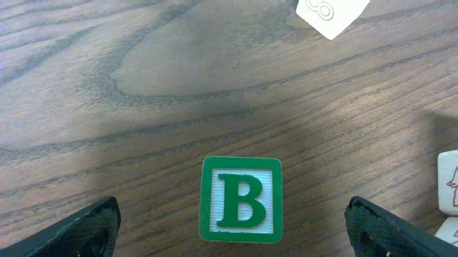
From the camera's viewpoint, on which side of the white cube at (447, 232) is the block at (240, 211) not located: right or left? right
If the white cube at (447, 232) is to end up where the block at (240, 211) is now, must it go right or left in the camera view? left
